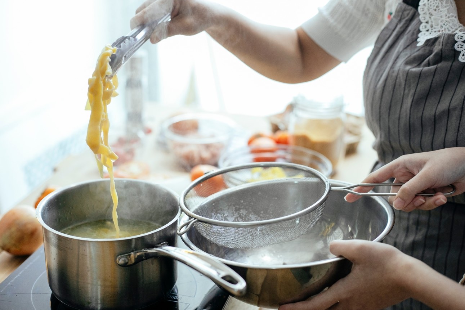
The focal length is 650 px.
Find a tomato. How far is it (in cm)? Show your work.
Location: (207, 183)
Endpoints: (193, 167), (217, 191)
Apparent span = √((217 - 193)² + (191 - 167)²) = 34 px
True span ≈ 5.3 cm
Depth = focal length × true span / apparent span = 650 × 5.3 / 34 = 101.3 cm
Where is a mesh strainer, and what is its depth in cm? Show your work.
Location: (257, 203)
Endpoints: (183, 210), (453, 192)
Apparent span = √((453 - 183)² + (210 - 192)²) = 271 px
True span ≈ 40.8 cm
Depth = focal length × true span / apparent span = 650 × 40.8 / 271 = 97.9 cm
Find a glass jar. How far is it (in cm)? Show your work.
Location: (318, 126)
Endpoints: (294, 98), (341, 154)
Apparent span = √((341 - 294)² + (154 - 98)²) = 73 px
True span ≈ 15.4 cm
Depth = focal length × true span / apparent span = 650 × 15.4 / 73 = 137.1 cm
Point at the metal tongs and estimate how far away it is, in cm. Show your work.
Location: (132, 43)
Endpoints: (108, 76), (169, 13)
Apparent span = √((169 - 108)² + (76 - 13)²) = 88 px
True span ≈ 11.7 cm
Depth = focal length × true span / apparent span = 650 × 11.7 / 88 = 86.4 cm
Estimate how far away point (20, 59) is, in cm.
176.1
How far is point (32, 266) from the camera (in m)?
0.937
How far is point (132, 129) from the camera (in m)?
1.460
